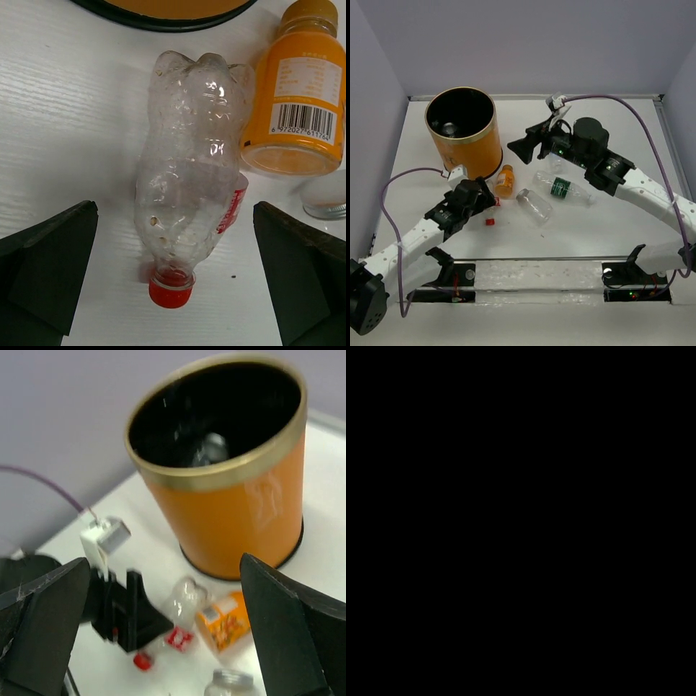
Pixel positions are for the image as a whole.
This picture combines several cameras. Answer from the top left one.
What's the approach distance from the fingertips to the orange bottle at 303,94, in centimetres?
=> Only counting the approach direction, the orange bottle at 303,94 is forward of the fingertip plane by 5.6 centimetres.
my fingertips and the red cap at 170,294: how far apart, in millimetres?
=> The red cap at 170,294 lies roughly 68 millimetres from the fingertips.
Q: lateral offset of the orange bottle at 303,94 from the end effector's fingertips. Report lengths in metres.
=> In the left-right direction, the orange bottle at 303,94 is displaced from the claw by 0.073 metres to the right.
